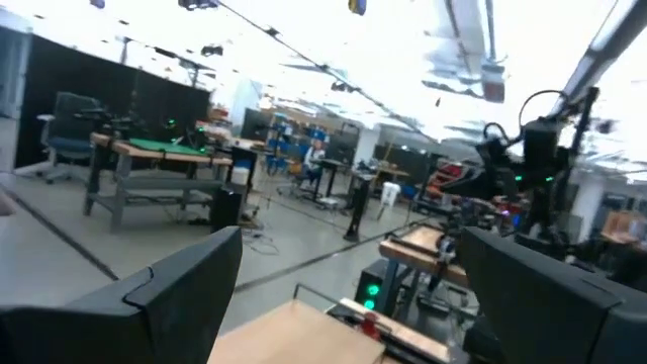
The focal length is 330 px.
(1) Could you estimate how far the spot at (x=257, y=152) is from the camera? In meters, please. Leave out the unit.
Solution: 4.51
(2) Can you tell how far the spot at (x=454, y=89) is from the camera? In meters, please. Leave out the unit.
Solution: 4.86
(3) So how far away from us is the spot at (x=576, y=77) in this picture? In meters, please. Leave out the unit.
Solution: 2.30
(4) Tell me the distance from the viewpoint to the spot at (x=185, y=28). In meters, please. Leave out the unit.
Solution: 5.05
